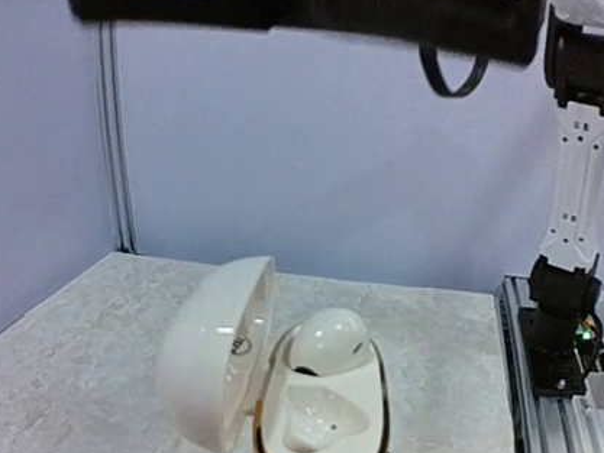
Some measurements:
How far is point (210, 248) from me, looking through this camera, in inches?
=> Roughly 37 inches from the viewpoint.
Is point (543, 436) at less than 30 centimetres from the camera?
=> No.
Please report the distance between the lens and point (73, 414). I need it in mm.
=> The camera is 493 millimetres from point (73, 414).
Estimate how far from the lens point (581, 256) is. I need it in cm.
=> About 51 centimetres.
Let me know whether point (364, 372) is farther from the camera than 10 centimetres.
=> No.
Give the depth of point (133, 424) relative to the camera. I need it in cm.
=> Roughly 49 centimetres.
